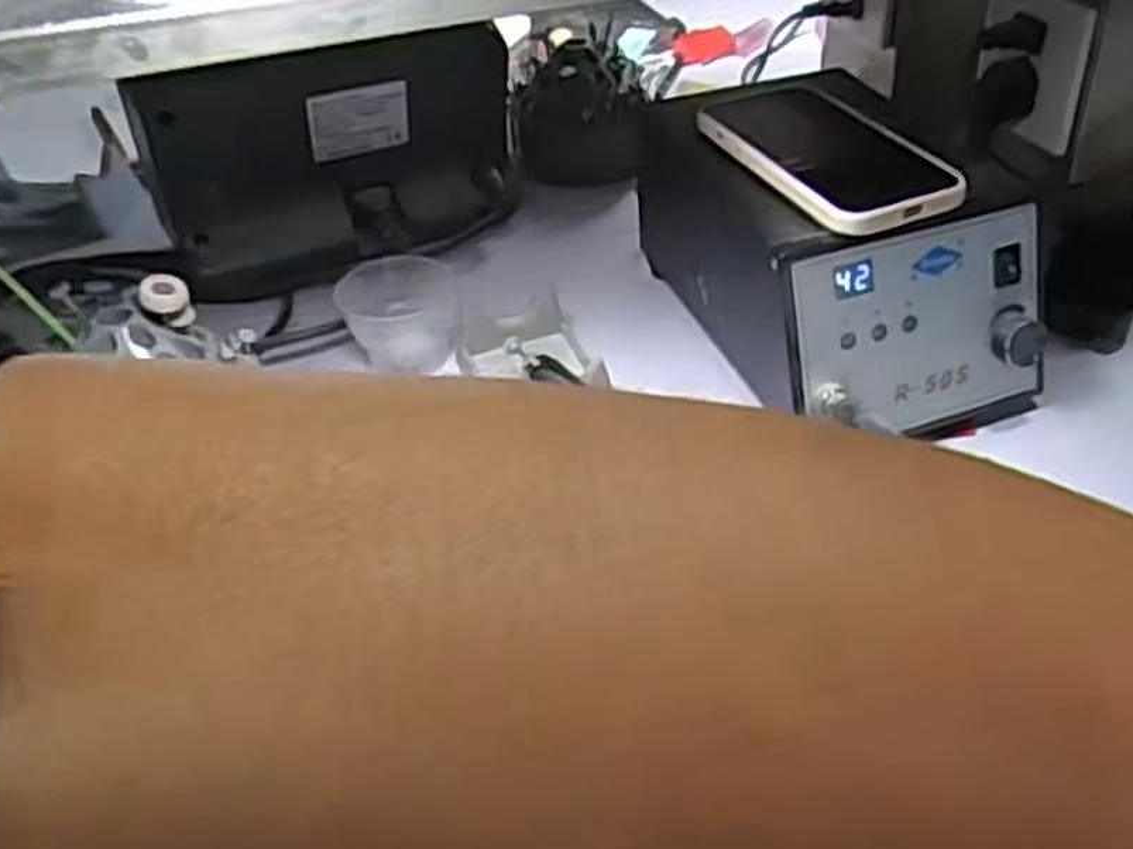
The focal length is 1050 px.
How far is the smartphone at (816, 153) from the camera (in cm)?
53.8
